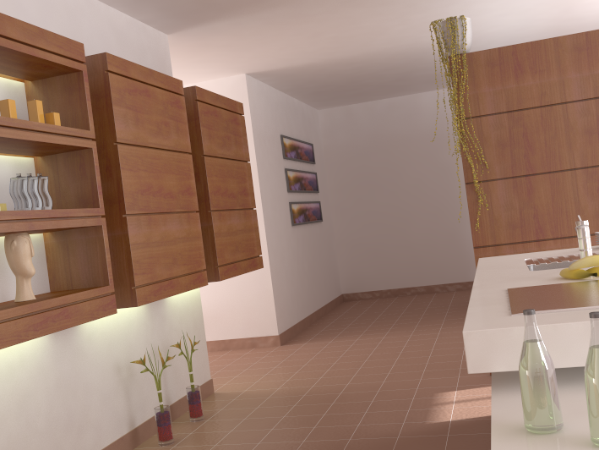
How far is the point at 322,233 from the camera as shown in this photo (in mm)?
9042

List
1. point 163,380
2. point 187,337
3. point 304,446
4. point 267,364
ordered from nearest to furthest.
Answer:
point 304,446, point 163,380, point 187,337, point 267,364

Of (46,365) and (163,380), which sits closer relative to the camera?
(46,365)

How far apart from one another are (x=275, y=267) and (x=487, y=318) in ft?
16.9

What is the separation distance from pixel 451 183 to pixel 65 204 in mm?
6720

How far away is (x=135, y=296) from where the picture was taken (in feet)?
11.4

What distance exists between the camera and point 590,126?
4.50m

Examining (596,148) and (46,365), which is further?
(596,148)

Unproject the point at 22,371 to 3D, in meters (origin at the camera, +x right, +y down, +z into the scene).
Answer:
(-1.19, 0.63, 3.18)

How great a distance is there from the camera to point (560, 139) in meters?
4.54

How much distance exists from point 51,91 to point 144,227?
77 centimetres

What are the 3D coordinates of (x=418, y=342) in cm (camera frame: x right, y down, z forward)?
(96, 95, 612)

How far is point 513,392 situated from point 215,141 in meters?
3.32

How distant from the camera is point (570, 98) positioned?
4.51m

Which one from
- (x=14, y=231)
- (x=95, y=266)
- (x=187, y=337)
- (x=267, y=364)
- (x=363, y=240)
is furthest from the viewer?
(x=363, y=240)

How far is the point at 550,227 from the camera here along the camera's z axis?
457 cm

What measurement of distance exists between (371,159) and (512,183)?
16.4ft

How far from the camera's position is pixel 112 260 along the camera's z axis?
138 inches

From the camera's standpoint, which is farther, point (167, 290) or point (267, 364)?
point (267, 364)

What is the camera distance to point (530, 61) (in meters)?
4.56

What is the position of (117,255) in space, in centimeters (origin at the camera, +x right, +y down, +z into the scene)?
(-85, 14, 350)

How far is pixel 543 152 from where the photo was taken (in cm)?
456

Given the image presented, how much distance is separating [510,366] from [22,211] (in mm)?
1819
